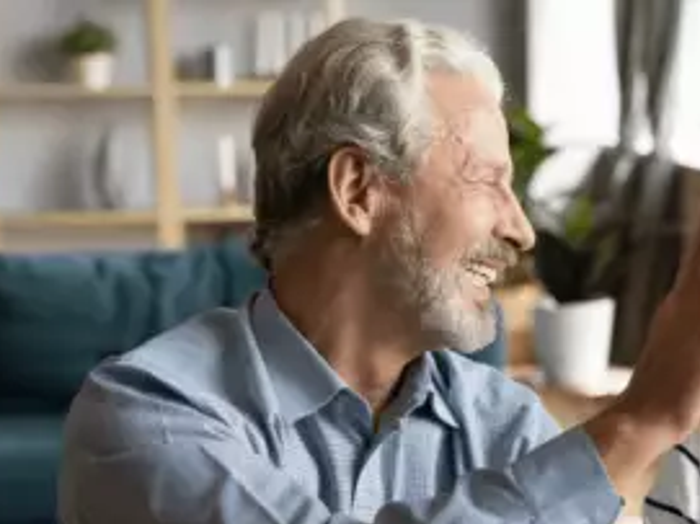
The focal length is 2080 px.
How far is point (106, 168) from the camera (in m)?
7.613
